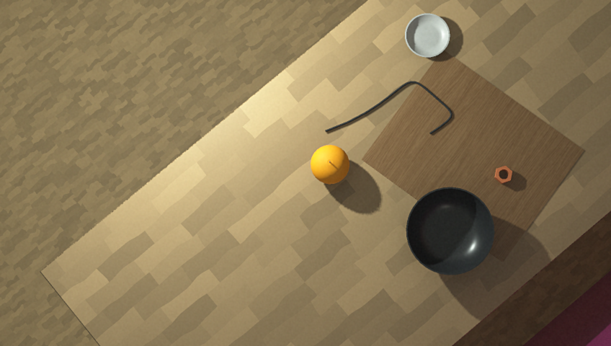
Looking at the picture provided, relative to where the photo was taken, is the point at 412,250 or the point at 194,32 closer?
the point at 412,250

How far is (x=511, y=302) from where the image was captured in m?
3.564

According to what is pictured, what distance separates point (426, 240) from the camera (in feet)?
8.694

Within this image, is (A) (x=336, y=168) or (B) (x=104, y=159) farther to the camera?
(B) (x=104, y=159)

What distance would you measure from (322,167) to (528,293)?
1.170 metres

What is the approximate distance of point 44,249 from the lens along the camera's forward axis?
3.621 meters

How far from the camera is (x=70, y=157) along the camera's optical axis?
3.651m

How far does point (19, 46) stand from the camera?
3696 millimetres

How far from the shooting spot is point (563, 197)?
2660 millimetres

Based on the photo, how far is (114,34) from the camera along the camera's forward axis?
3.691 metres

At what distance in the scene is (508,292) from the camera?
2.639 metres

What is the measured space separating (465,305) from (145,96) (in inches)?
54.45

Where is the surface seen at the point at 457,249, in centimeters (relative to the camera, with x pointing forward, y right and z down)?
(264.7, 31.3, 15.8)

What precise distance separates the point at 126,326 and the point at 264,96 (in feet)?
1.824

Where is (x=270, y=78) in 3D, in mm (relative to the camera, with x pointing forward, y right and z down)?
(3662, -99, -270)

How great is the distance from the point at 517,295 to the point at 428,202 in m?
1.025
